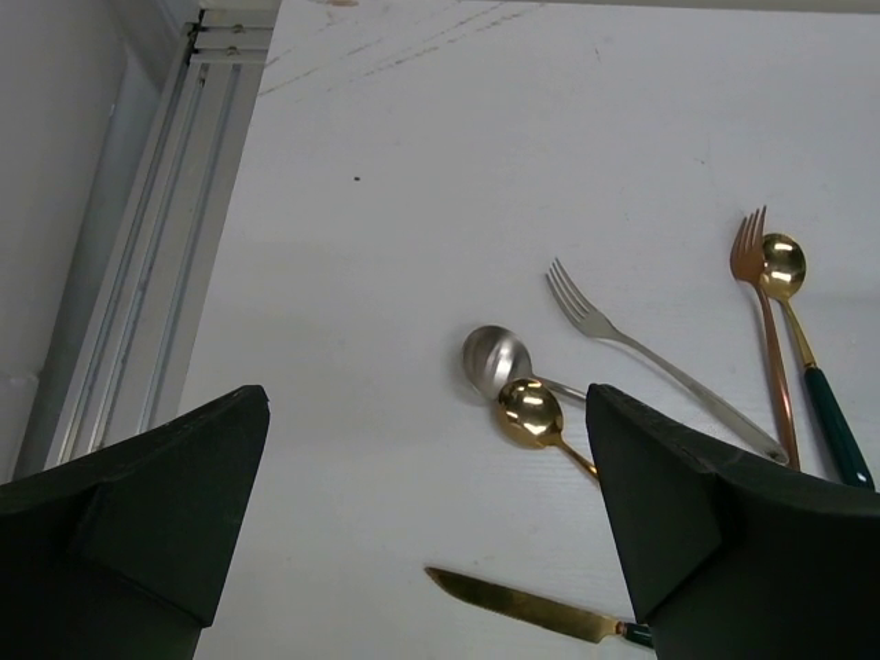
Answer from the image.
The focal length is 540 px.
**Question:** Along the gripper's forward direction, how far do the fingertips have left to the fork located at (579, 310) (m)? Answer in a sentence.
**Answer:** Along where the gripper points, the separation between its tips and the fork located at (579, 310) is 0.168 meters.

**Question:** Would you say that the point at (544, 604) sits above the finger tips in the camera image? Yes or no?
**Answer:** No.

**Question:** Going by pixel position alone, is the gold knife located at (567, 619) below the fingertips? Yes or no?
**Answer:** Yes.

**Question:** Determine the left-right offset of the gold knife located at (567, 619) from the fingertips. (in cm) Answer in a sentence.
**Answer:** To line the gripper up with the gold knife located at (567, 619), it needs to move 7.5 centimeters right.

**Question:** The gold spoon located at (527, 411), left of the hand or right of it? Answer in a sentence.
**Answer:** Compared with the jaws, the gold spoon located at (527, 411) is off to the right.

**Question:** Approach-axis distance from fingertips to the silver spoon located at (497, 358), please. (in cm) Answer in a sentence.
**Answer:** Along the tool axis, the silver spoon located at (497, 358) sits beyond the tool tip by 12.2 centimeters.

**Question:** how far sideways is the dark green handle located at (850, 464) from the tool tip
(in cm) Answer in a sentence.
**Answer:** The off-center distance of the dark green handle located at (850, 464) from the gripper centerline is 25.4 centimeters right.

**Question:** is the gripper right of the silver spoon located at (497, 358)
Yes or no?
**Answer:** no

